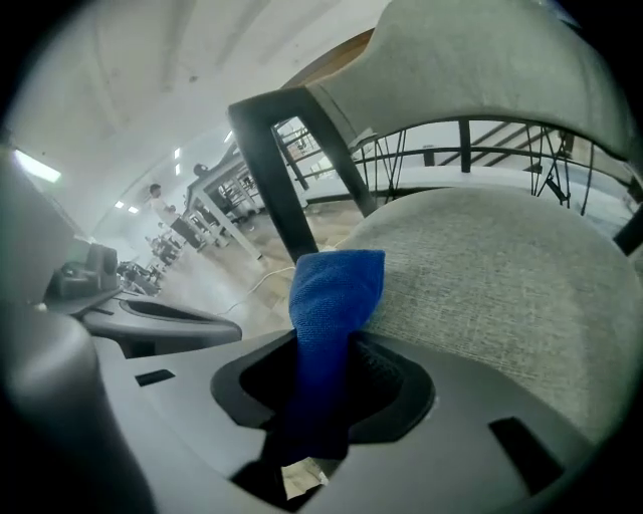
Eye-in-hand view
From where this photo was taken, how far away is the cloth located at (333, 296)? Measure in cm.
Approximately 9.4 cm.
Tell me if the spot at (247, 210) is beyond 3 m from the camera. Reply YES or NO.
NO.
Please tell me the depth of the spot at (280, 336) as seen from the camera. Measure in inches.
Approximately 3.3 in.
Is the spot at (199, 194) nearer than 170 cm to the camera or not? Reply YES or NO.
YES.
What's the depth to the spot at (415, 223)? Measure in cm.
Approximately 15.6 cm.
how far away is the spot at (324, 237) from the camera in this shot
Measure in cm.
Approximately 99.4 cm.
